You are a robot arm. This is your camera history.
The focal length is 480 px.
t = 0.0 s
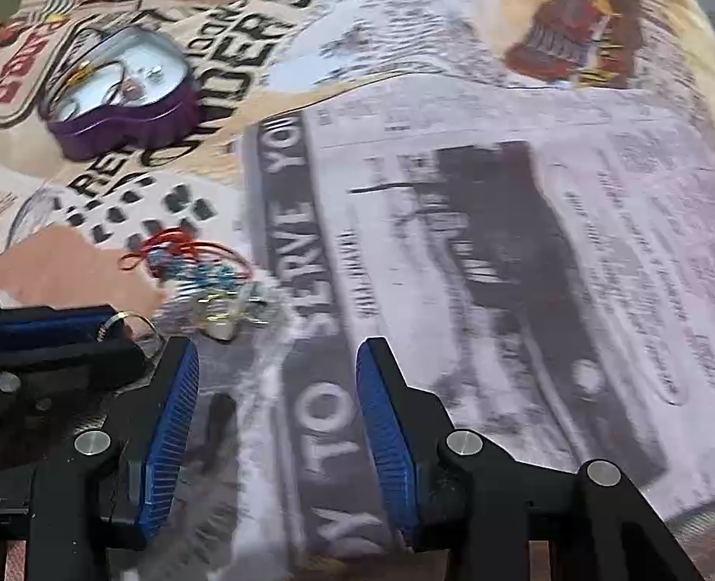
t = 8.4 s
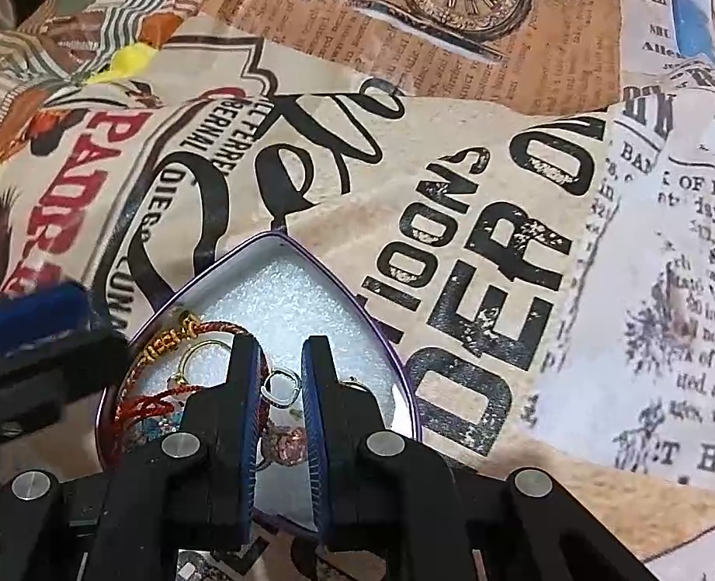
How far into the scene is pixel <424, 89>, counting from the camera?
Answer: 0.318 m.
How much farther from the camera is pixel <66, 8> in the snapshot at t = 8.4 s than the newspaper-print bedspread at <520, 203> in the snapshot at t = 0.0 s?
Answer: 0.481 m.
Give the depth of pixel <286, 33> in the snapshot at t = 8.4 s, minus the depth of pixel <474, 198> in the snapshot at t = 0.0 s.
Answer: 0.125 m.
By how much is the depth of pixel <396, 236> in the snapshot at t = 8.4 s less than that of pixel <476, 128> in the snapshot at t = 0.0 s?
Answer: 0.039 m.
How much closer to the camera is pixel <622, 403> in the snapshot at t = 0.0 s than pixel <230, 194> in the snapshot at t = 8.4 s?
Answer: 0.041 m.
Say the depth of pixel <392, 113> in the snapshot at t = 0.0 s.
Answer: 0.217 m.
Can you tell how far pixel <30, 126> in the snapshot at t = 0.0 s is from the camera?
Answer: 0.268 m.
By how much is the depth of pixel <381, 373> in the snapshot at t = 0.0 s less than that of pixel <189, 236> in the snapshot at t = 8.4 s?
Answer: 0.084 m.
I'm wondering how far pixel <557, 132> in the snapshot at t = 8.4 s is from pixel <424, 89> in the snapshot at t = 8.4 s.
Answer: 0.144 m.
